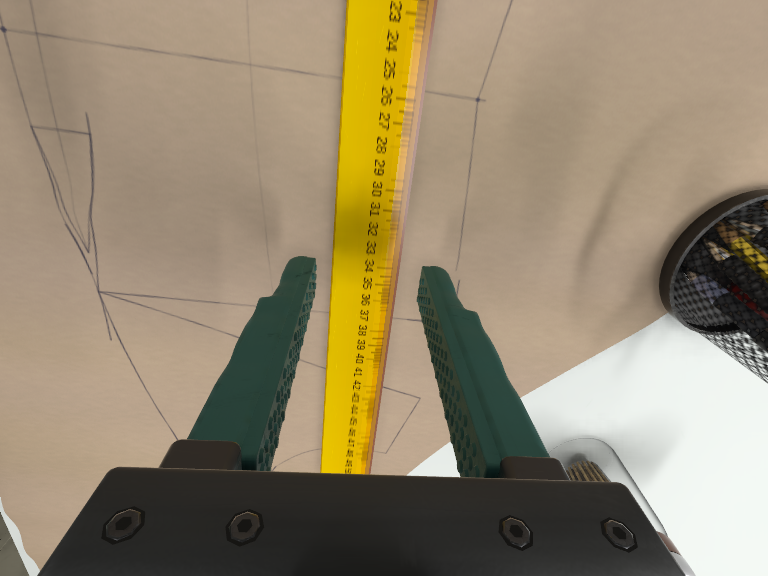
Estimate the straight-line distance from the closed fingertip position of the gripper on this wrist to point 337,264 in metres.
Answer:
0.039

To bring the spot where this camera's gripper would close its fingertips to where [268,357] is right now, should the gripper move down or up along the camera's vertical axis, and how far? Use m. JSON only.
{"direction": "down", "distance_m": 0.021}

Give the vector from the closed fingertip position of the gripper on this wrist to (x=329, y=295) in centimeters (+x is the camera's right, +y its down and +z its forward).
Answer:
(-2.3, 0.8, 4.5)

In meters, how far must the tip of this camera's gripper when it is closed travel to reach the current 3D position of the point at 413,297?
0.054

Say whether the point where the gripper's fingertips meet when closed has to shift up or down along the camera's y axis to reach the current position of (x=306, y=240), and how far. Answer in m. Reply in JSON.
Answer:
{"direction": "up", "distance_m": 0.020}

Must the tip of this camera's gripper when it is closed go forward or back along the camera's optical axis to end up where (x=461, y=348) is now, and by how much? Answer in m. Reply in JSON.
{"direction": "back", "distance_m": 0.057}

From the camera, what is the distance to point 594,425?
0.878 feet

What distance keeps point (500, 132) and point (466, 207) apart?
3.7 centimetres

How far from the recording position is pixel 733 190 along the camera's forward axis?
196 millimetres

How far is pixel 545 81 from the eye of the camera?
0.556 ft

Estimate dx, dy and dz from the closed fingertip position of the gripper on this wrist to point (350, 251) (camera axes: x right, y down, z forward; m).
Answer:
(-0.010, -0.015, 0.031)

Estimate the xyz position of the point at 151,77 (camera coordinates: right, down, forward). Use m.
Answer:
(-0.097, -0.088, 0.163)

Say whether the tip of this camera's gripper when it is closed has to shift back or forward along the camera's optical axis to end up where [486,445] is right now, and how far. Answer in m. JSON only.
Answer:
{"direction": "back", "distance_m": 0.086}

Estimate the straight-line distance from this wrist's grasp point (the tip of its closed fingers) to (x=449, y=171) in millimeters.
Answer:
66

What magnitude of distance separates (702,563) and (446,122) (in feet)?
1.488

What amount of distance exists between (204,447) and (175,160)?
0.152m

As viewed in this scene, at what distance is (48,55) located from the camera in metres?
0.158

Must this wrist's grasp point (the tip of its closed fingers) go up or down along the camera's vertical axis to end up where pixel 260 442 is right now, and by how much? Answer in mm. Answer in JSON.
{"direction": "down", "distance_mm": 34}

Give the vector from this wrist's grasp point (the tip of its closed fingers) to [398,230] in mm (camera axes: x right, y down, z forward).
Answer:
(14, -25, 28)

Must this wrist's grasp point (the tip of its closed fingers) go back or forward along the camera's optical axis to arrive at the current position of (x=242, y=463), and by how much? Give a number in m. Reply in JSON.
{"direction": "back", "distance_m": 0.094}
